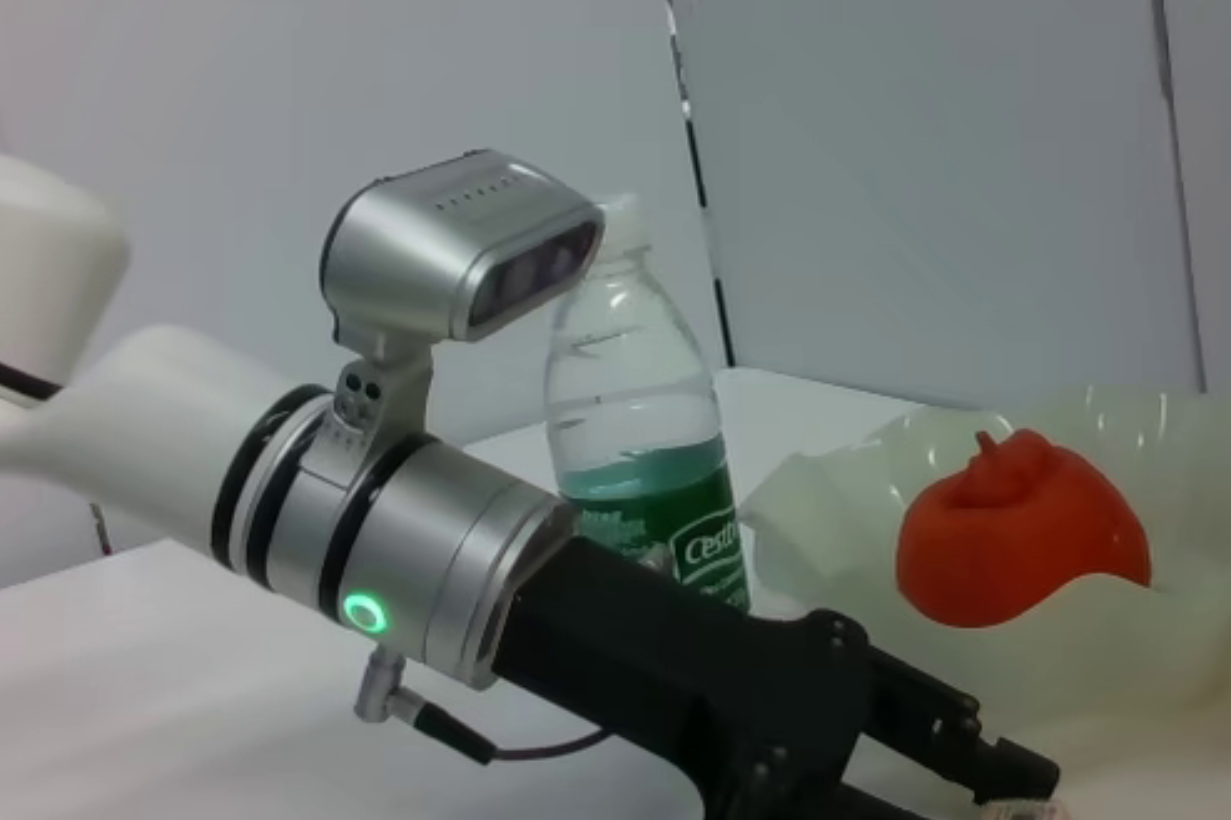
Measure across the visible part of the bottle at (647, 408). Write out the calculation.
Actual span ~ 5.6 cm
Endpoints: (549, 425), (714, 398)
Span in pixels = sqrt((714 - 549)**2 + (425 - 398)**2) = 167 px
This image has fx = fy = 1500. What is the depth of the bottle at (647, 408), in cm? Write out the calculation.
Depth = focal length * actual span / span in pixels = 1500 * 5.6 / 167 = 50.3 cm
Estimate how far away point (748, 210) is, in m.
0.96
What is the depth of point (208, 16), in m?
0.86
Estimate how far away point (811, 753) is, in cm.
36.5
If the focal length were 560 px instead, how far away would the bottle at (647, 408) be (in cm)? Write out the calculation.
Depth = focal length * actual span / span in pixels = 560 * 5.6 / 167 = 18.8 cm
